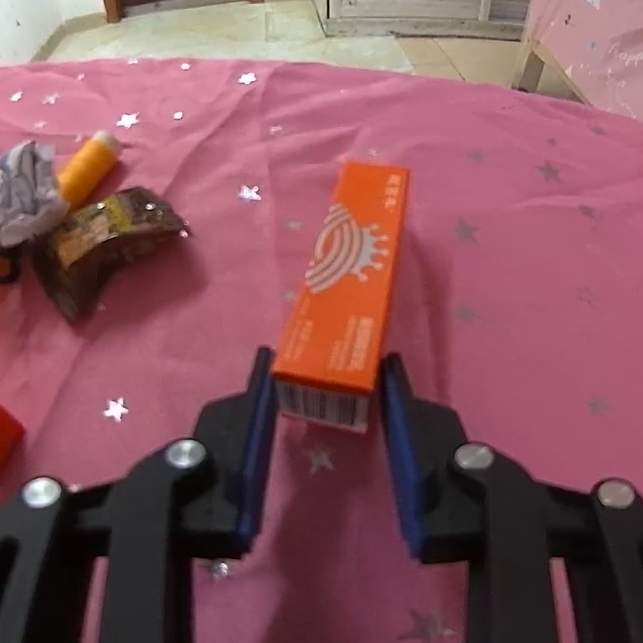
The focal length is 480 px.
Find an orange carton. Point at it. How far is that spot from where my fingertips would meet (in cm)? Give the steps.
Where the fingertips would meet: pixel (332, 385), depth: about 12.9 cm
Orange carton: pixel (346, 294), depth: about 12.2 cm
Ahead = object depth - fingertip depth = 12.2 - 12.9 = -0.7 cm
Right of the fingertips: about 0.4 cm
Down from the fingertips: about -2.6 cm
Straight-line distance = sqrt(ahead^2 + right^2 + down^2) = sqrt((-0.7)^2 + 0.4^2 + (-2.6)^2) = 2.7 cm
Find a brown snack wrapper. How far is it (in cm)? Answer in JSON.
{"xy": [104, 248], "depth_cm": 15.1}
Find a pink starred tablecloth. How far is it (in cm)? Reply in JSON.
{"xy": [550, 309], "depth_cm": 15.6}
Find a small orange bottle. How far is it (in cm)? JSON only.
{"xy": [88, 163], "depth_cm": 18.9}
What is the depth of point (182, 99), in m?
0.24
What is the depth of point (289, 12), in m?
2.23
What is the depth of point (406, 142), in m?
0.22
